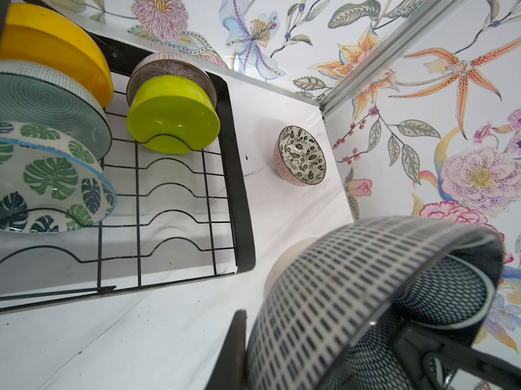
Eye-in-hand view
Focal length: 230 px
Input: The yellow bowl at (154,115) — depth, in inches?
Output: About 11.7 in
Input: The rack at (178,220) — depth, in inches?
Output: About 11.9 in
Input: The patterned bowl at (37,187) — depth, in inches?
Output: About 9.1 in
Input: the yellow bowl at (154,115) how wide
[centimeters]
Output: About 10.6 cm
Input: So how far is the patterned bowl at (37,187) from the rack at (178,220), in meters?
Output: About 0.144 m
